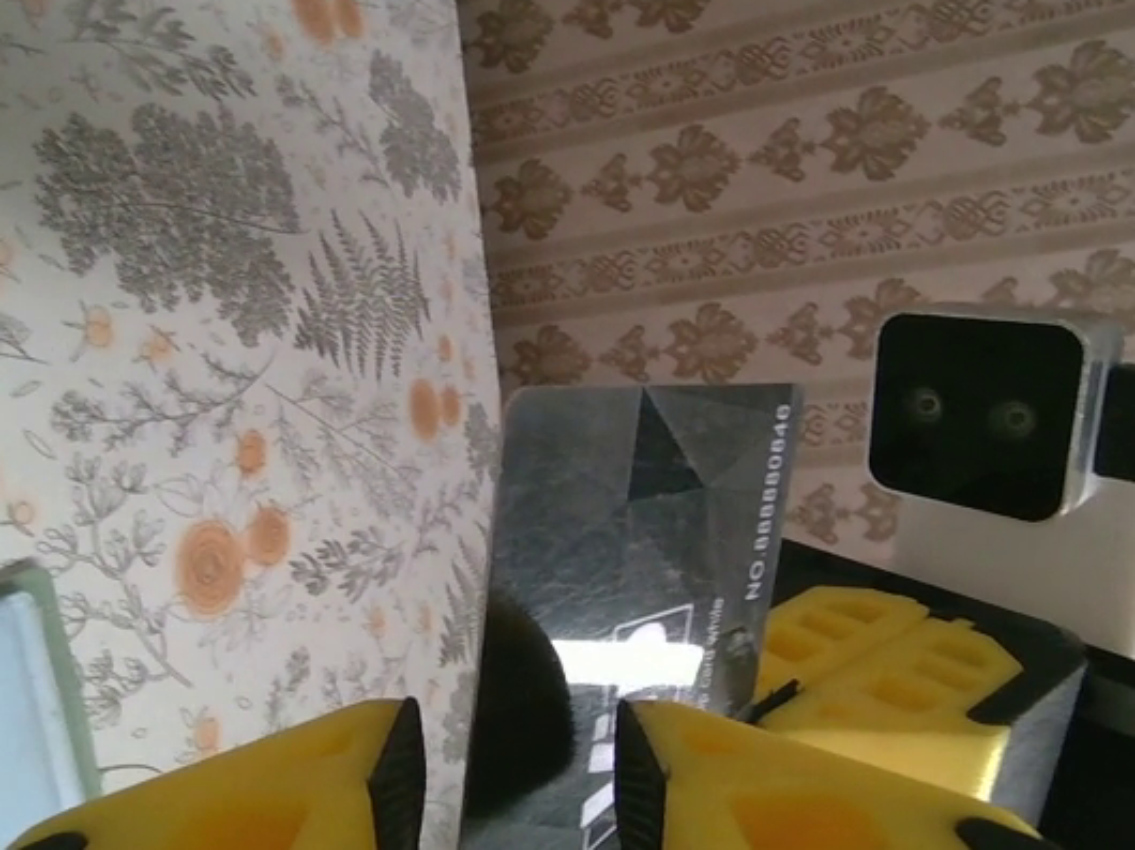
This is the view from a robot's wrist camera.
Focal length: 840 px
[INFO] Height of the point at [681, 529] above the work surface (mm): 223
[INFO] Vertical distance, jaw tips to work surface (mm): 205
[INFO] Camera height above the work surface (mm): 240
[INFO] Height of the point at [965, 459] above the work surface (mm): 267
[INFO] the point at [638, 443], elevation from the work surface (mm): 221
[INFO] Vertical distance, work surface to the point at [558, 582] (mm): 212
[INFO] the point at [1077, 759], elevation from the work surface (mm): 280
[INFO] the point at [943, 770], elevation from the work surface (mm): 251
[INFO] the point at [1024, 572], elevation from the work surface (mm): 276
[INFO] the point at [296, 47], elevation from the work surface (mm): 0
